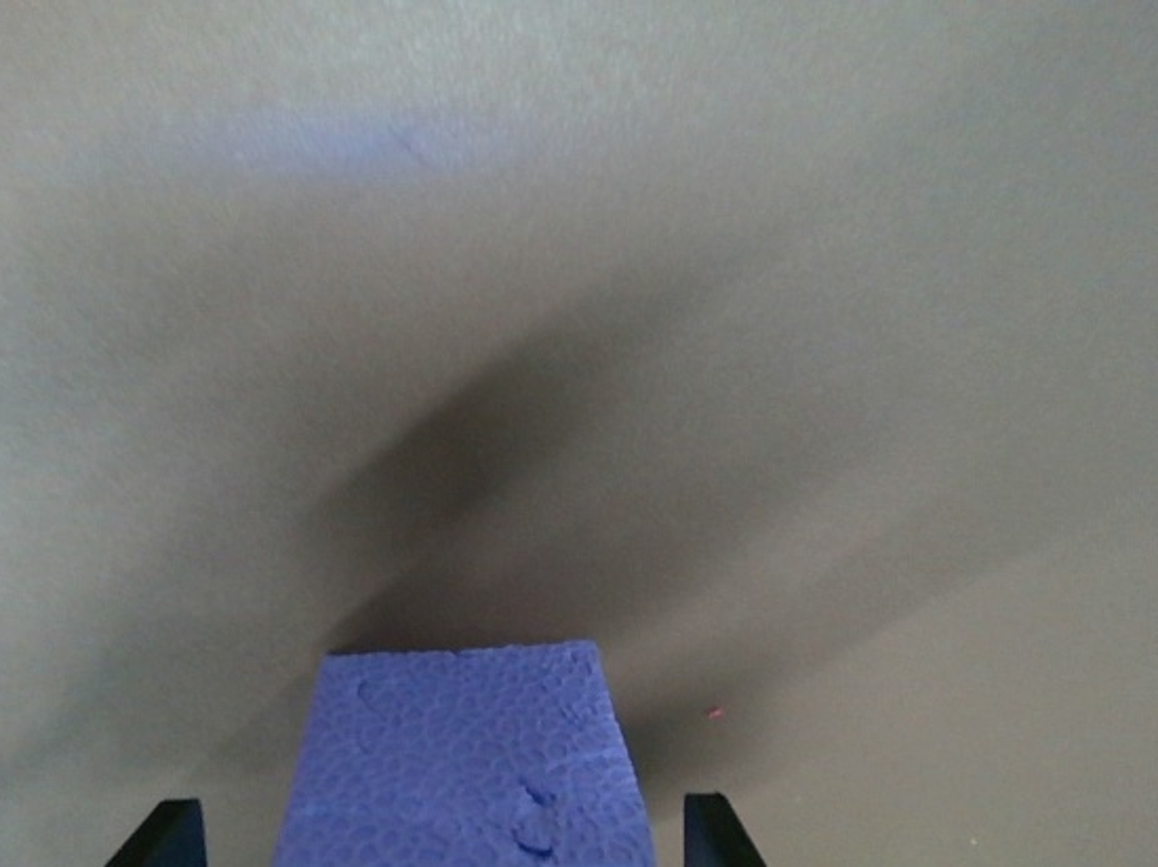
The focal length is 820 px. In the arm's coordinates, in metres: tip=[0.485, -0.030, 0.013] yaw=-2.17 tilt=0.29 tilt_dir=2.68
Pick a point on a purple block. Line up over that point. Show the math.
Purple block: at (464, 857)
Spot straight below the gripper: (446, 804)
Error right in the image ≈ 0.004 m
Error up in the image ≈ 0.019 m, after correcting for the viewing angle (in raw pixels, the point is below the landing spot)
Image right, in the arm's axes = (cos(yaw), sin(yaw)) = (cos(-2.17), sin(-2.17)) = (-0.564, -0.826)
Image up, in the arm's axes = (-sin(yaw), cos(yaw)) = (0.826, -0.564)
Move = error right × image right + error up × image up = 0.004 × (-0.564, -0.826) + 0.019 × (0.826, -0.564) = (0.013, -0.014) m
New position = tip + move = (0.485, -0.030) + (0.013, -0.014) = (0.498, -0.044) m
Length of the move = √(0.013² + (-0.014)²) = 0.019 m
Already lined up (within 0.02 m)? 0.019 < 0.02, so yes
